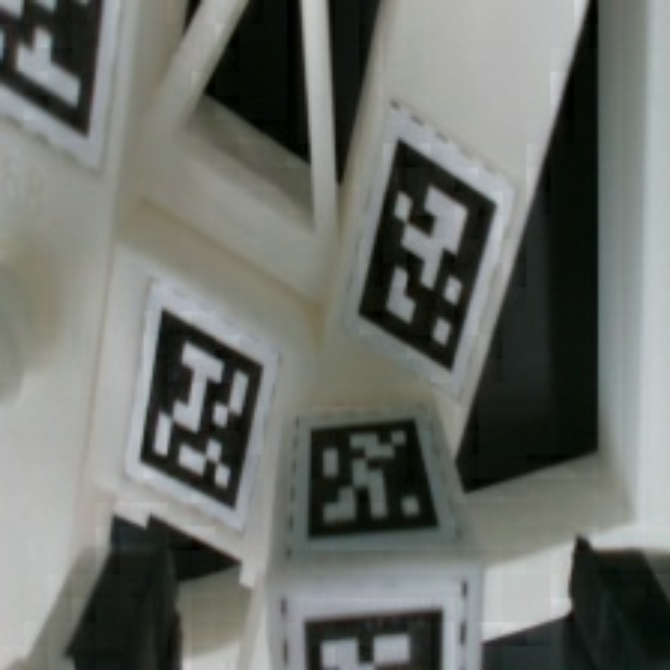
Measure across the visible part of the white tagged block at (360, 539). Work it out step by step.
Actual size ≈ 2.5 cm
Endpoints: (276, 539), (471, 539)
Size in the image = 471 - 276 = 195 px
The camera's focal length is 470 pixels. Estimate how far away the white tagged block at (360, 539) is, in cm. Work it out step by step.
Depth = focal length × actual size / size in the image = 470 × 2.5 / 195 = 6.0 cm
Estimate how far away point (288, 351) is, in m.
0.091
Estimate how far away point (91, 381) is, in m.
0.092
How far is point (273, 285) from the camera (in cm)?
9.4
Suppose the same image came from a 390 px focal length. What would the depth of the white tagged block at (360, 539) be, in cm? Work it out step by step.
Depth = focal length × actual size / size in the image = 390 × 2.5 / 195 = 5.0 cm
